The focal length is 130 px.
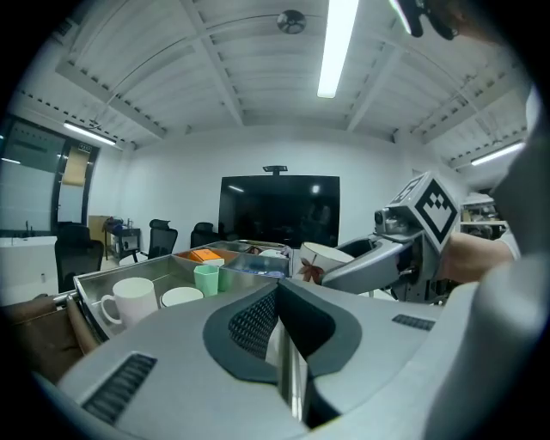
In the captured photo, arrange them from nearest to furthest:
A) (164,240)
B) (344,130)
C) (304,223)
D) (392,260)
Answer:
(392,260) < (304,223) < (164,240) < (344,130)

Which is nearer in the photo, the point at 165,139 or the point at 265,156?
the point at 265,156

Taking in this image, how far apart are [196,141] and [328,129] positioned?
87.39 inches

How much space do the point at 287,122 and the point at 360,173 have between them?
4.435 ft

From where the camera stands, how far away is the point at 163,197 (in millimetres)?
1852

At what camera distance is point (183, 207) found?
1.814 meters

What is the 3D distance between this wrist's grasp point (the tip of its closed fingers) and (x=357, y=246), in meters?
0.136

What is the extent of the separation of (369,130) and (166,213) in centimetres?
371.3

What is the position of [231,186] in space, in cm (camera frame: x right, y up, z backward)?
(-47.3, 32.9, -132.1)

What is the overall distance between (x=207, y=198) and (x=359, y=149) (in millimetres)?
2427

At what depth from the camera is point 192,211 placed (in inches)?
70.84

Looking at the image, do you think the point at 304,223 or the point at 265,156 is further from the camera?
the point at 265,156

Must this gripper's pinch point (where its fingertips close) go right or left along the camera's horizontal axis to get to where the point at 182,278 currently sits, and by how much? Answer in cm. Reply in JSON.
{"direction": "left", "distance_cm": 35.4}

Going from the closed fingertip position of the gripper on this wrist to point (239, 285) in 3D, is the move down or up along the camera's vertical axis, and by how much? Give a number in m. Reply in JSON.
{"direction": "down", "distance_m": 0.159}

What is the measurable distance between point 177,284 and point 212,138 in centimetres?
226.8

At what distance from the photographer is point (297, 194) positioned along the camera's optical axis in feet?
3.903

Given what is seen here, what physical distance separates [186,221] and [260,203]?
4.566 feet

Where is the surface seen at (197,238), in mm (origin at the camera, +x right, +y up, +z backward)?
(-1127, -298, -1676)

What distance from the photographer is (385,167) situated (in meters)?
1.593

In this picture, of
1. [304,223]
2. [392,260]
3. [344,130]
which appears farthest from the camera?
[344,130]

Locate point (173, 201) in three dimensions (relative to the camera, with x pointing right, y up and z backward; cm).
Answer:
(-172.5, 27.1, -183.3)

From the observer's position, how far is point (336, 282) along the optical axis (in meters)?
0.099

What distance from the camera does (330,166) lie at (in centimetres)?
167.7

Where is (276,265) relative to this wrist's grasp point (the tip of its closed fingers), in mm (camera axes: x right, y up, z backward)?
(-7, -162, -455)

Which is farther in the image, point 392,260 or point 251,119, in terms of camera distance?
point 251,119

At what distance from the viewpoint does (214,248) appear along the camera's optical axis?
0.610 meters

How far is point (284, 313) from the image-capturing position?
0.304 ft
